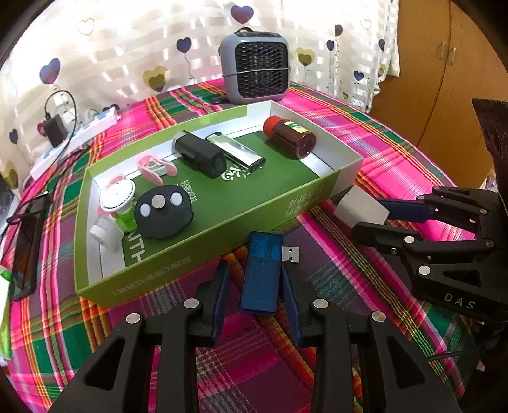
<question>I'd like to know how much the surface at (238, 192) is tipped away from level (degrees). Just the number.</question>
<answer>1</answer>
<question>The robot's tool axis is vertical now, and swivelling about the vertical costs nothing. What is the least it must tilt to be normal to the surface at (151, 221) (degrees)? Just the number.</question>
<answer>33</answer>
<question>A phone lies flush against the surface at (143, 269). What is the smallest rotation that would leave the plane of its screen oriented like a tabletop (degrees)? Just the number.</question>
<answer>89</answer>
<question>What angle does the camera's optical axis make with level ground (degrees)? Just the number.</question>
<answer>50</answer>
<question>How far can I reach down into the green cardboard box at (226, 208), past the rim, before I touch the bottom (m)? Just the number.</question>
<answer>0.03</answer>
